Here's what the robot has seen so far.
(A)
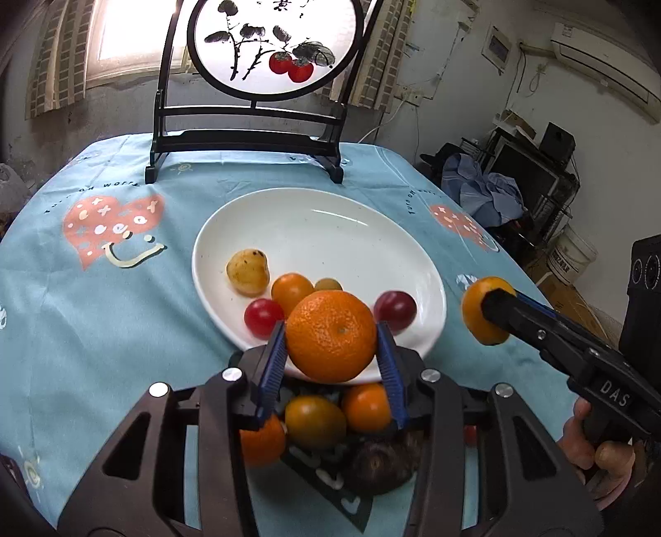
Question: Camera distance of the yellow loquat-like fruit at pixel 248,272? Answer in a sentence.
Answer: Measured from the camera, the yellow loquat-like fruit at pixel 248,272 is 20.1 cm away.

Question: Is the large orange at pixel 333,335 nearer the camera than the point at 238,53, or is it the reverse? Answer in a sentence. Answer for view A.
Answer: For the large orange at pixel 333,335 versus the point at 238,53, closer to the camera is the large orange at pixel 333,335.

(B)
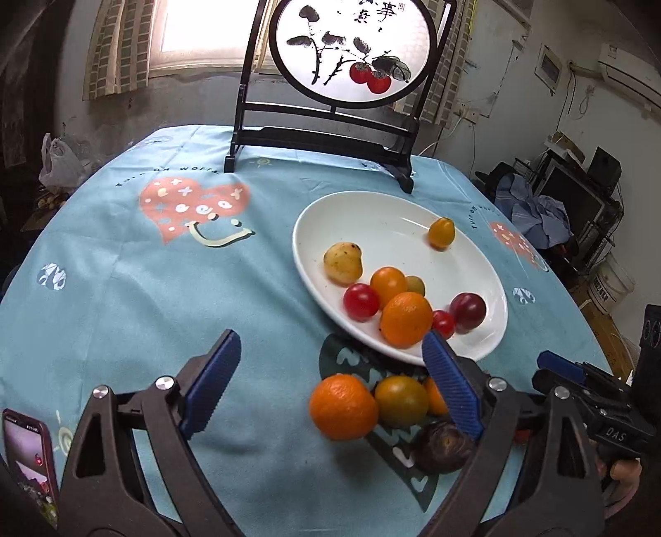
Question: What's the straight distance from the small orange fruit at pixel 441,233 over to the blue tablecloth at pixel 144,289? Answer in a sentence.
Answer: The real-world distance between the small orange fruit at pixel 441,233 and the blue tablecloth at pixel 144,289 is approximately 35.0 cm.

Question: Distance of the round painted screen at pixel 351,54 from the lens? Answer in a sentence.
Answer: The round painted screen at pixel 351,54 is at a depth of 34.2 cm.

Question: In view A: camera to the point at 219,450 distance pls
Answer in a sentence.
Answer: Relative to the camera, the point at 219,450 sits at a depth of 4.3 cm.

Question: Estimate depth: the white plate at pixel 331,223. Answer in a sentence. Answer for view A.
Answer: From where the picture was taken, the white plate at pixel 331,223 is about 33.6 cm away.

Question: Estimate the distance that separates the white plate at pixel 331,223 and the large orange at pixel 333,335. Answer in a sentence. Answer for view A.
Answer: As the crow flies, the white plate at pixel 331,223 to the large orange at pixel 333,335 is 24.5 cm.

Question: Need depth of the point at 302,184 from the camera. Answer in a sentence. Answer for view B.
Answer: The distance between the lens and the point at 302,184 is 38.0 cm.

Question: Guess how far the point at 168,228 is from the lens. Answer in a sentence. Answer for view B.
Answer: The point at 168,228 lies at roughly 24.2 cm from the camera.

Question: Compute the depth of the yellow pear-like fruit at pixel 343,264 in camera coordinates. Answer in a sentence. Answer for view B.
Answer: The yellow pear-like fruit at pixel 343,264 lies at roughly 22.7 cm from the camera.

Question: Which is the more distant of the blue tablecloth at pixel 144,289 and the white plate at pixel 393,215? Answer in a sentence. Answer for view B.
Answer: Of the pair the blue tablecloth at pixel 144,289 and the white plate at pixel 393,215, the one farther out is the white plate.

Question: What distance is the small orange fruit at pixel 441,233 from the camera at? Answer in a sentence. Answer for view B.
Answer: The small orange fruit at pixel 441,233 has a depth from the camera of 31.9 cm.

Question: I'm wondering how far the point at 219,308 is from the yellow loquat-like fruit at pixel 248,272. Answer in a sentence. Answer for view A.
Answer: The estimated distance from the point at 219,308 to the yellow loquat-like fruit at pixel 248,272 is 3.9 cm.

